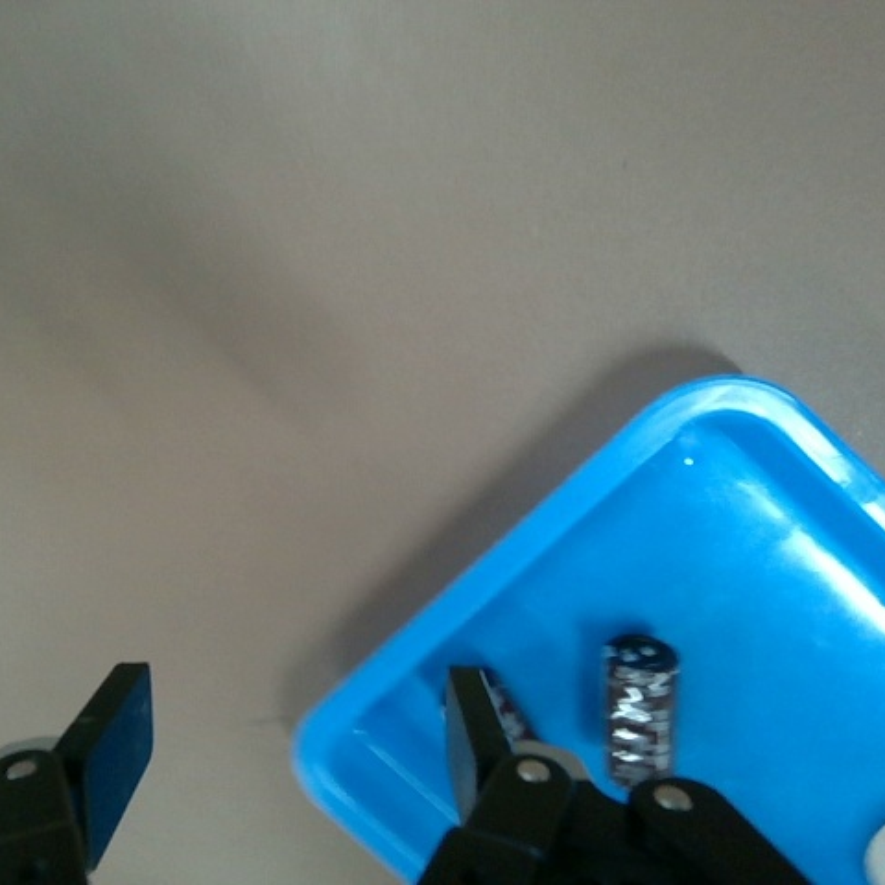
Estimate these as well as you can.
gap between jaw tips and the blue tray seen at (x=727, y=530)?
Straight-line range from the fingertips to the blue tray seen at (x=727, y=530): 21.4 cm.
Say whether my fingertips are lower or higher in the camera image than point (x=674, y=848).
In the camera image, the fingertips appear higher than point (x=674, y=848).
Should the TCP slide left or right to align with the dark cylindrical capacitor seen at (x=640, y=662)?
In this image, the dark cylindrical capacitor seen at (x=640, y=662) sits on the gripper's right.
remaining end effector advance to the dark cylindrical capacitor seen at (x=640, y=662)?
To be level with the dark cylindrical capacitor seen at (x=640, y=662), the gripper must still advance 12.4 cm.
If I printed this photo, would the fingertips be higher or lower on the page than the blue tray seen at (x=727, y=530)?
In the photo, the fingertips appear lower than the blue tray seen at (x=727, y=530).
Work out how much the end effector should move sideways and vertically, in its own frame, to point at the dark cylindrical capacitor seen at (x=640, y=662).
To line the gripper up with the dark cylindrical capacitor seen at (x=640, y=662) in its own frame, it should move 13.2 cm right and 3.6 cm down.
